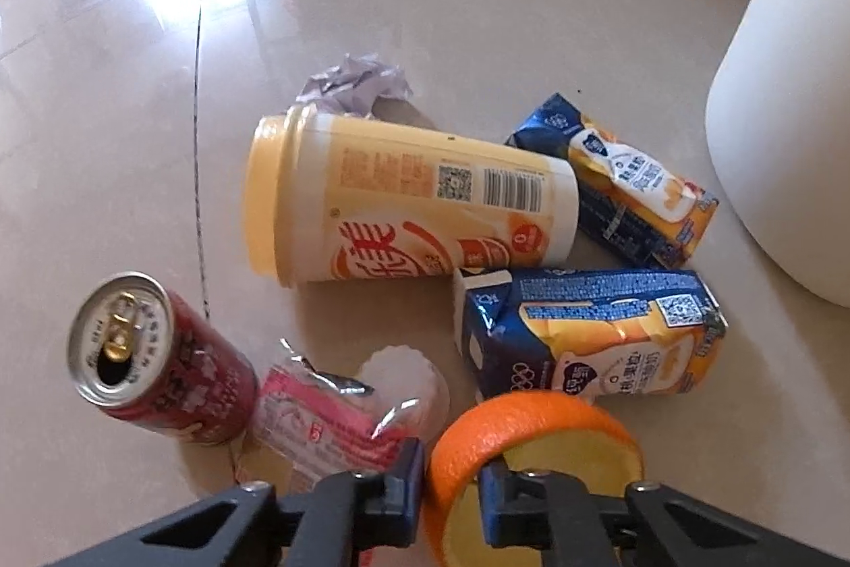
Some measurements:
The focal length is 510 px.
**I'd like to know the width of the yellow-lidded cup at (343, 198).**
2.5 inches.

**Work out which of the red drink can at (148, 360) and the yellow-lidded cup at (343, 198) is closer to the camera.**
The red drink can.

